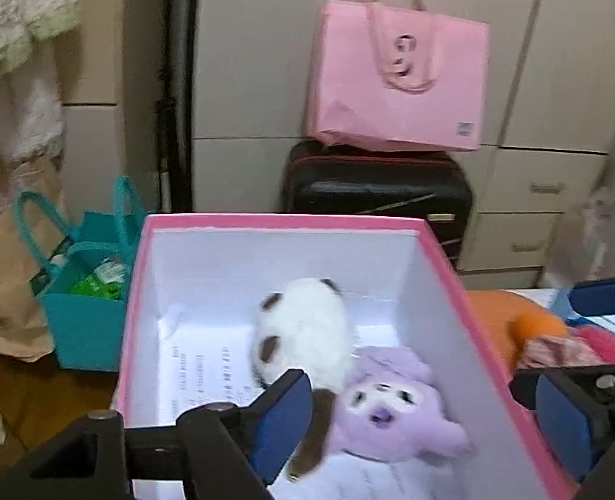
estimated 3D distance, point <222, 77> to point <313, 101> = 19.5 cm
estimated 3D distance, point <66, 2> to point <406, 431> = 91.5 cm
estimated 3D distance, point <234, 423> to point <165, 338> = 31.2 cm
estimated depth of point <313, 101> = 95.5 cm
